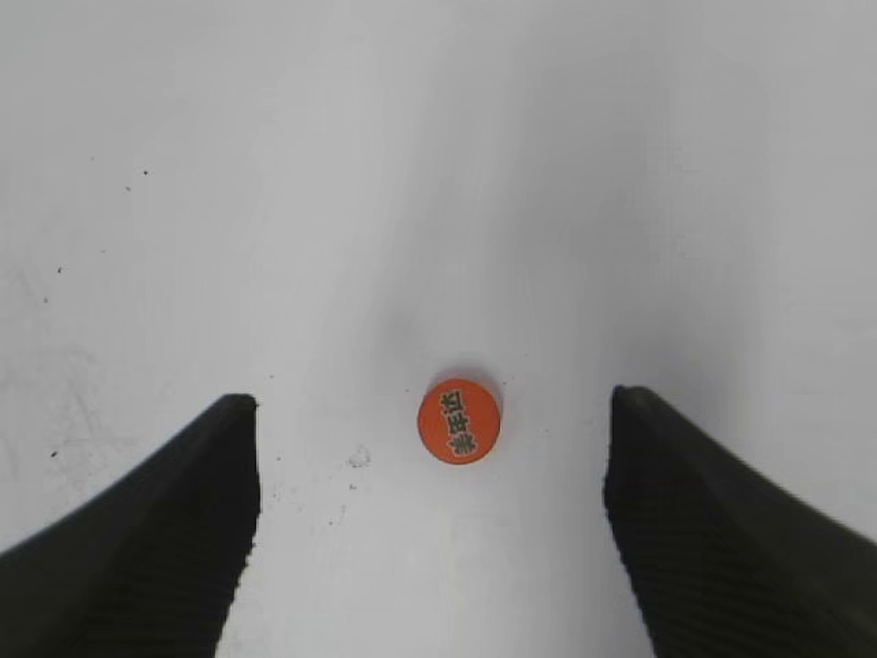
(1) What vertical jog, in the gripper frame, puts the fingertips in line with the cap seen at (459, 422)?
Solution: 2.2 in down
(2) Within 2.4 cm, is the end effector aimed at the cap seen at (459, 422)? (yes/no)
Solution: no
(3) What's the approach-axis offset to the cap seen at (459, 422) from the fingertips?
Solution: ~3.5 in
